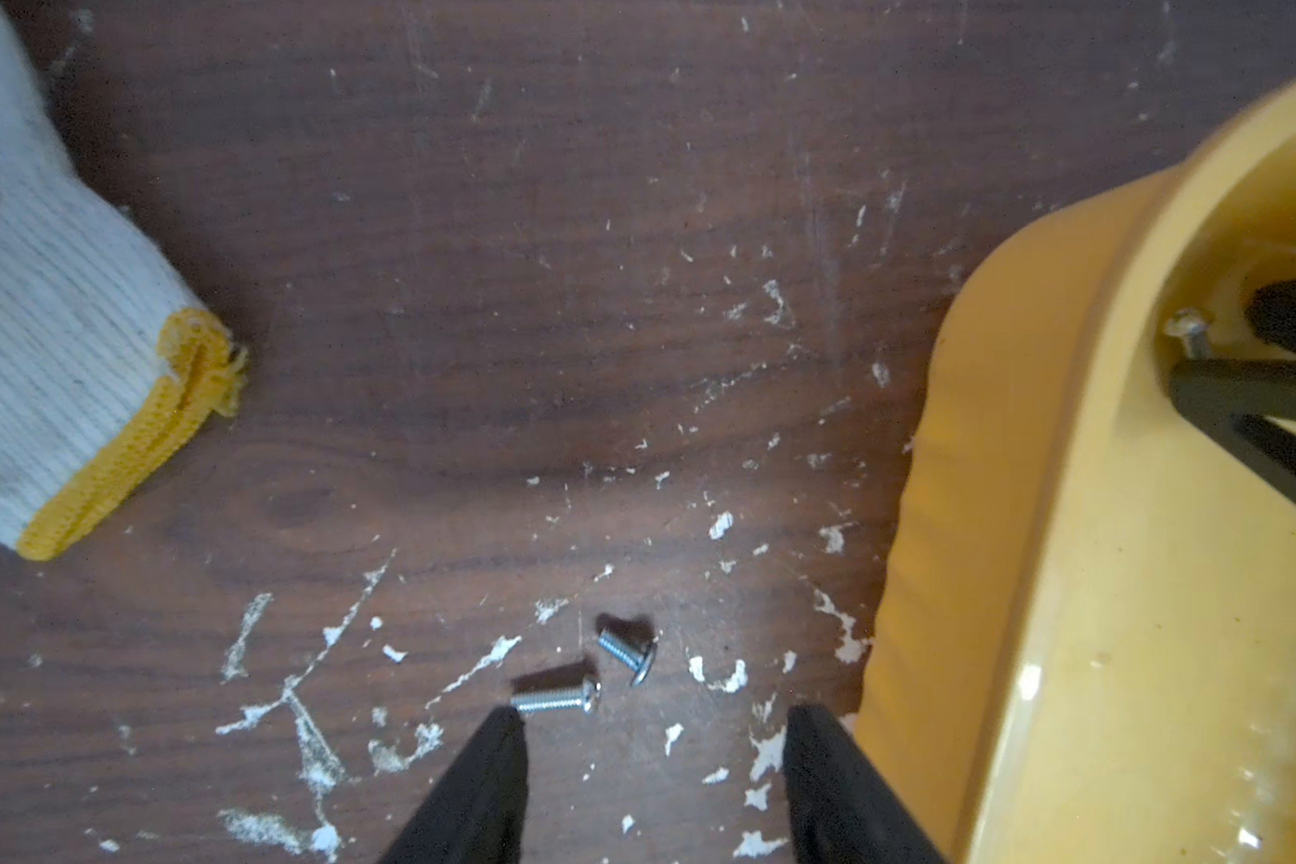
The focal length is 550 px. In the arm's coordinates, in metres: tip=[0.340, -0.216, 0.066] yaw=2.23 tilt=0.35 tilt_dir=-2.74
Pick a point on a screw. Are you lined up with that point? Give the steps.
Screw: at (636, 656)
Spot straight below the gripper: (631, 594)
Offset right in the image ~ 0.001 m
Offset up in the image ~ -0.015 m
Image right, in the arm's axes = (cos(yaw), sin(yaw)) = (cos(2.23), sin(2.23)) = (-0.612, 0.790)
Image up, in the arm's axes = (-sin(yaw), cos(yaw)) = (-0.790, -0.612)
Move = offset right * image right + offset up * image up = 0.001 * (-0.612, 0.790) + (-0.015) * (-0.790, -0.612) = (0.011, 0.010) m
New position = tip + move = (0.340, -0.216) + (0.011, 0.010) = (0.351, -0.206) m
Distance to move = sqrt(0.011**2 + 0.010**2) = 0.015 m
Lined up (within 0.02 m)? 0.015 < 0.02, so yes
